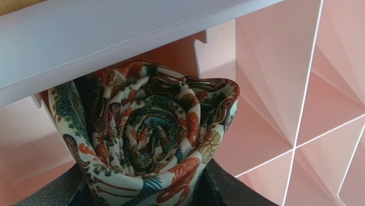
Depth to the surface at x=289, y=6, please. Report lengths in millimetres. Answer in JSON. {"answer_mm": 160}
Now determine: the surface at x=19, y=5 or the surface at x=196, y=162, which is farther from the camera? Answer in JSON. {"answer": "surface at x=19, y=5"}
Tell me how far it is between the pink divided tray @ x=128, y=18 and the surface at x=196, y=162. Report lengths in millimetres. Answer in JSON. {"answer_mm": 54}
